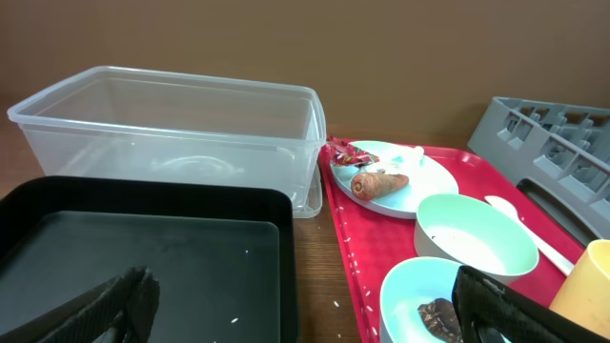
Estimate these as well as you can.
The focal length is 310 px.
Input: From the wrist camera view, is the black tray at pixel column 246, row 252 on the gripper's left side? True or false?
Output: True.
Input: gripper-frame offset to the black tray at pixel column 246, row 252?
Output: Left: 0.060 m; down: 0.139 m; forward: 0.177 m.
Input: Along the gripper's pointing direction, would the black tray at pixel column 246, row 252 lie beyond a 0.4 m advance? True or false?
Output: False.
